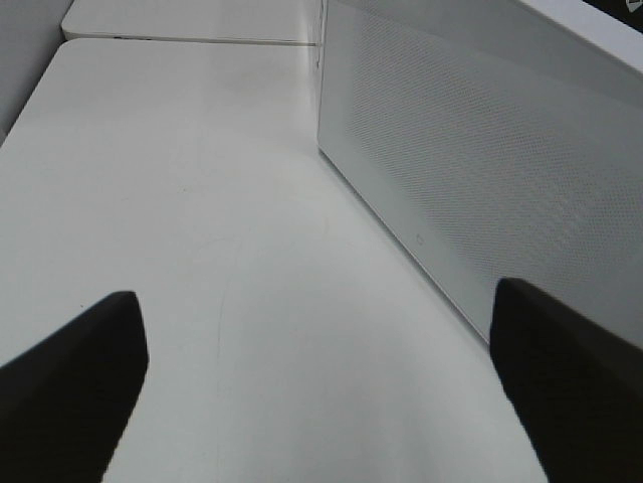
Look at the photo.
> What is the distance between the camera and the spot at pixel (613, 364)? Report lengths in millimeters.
Close to 80 millimeters.
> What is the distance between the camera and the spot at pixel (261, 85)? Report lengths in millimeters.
Close to 630 millimeters.
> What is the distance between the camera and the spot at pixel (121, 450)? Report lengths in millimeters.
Close to 336 millimeters.
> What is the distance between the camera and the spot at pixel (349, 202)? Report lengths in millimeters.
Close to 498 millimeters.
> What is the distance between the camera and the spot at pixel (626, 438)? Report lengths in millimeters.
Close to 74 millimeters.
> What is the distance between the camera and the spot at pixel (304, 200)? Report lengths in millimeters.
Close to 498 millimeters.
